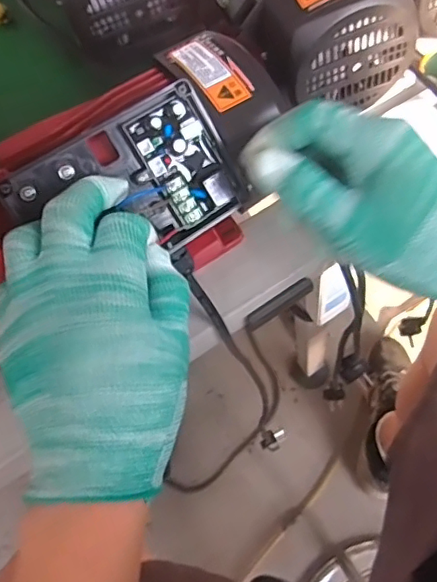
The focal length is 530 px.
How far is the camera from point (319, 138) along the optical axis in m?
0.269

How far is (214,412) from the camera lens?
1112 millimetres

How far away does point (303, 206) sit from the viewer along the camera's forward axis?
26.8 cm

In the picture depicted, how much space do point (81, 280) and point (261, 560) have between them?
91.9 centimetres

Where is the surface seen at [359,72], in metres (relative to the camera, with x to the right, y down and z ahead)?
(0.112, -0.174, 0.394)

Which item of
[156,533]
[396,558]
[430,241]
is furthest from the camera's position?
[156,533]

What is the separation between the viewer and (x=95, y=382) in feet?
0.854

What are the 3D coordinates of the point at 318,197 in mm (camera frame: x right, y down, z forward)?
(52, -49, 266)

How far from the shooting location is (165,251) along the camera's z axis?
12.62 inches

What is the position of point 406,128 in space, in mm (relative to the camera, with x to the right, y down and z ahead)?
(93, -81, 246)

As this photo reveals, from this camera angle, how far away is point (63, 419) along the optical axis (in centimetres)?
26.7

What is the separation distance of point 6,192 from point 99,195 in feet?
0.167

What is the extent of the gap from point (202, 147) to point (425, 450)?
16.29 inches

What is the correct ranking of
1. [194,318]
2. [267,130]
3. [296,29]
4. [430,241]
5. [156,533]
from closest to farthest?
1. [430,241]
2. [267,130]
3. [296,29]
4. [194,318]
5. [156,533]

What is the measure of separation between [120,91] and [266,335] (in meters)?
0.792

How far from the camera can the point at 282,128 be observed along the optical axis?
28.1 cm

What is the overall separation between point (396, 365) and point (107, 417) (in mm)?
853

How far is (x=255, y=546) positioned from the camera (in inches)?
40.17

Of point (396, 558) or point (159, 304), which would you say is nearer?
point (159, 304)

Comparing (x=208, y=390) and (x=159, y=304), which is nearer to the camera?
(x=159, y=304)

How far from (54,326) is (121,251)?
0.046 m

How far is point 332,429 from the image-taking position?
3.491 ft

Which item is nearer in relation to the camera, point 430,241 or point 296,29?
point 430,241
